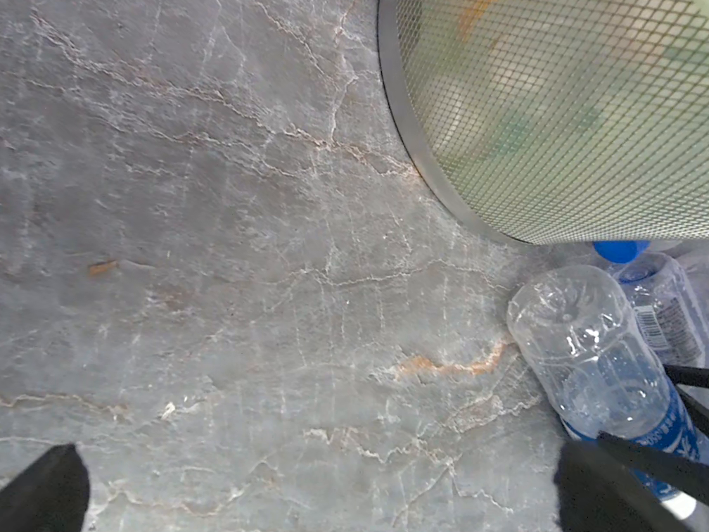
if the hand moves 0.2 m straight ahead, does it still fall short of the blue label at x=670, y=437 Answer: No
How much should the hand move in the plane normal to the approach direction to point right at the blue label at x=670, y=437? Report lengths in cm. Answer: Right 19.9 cm, down 13.6 cm
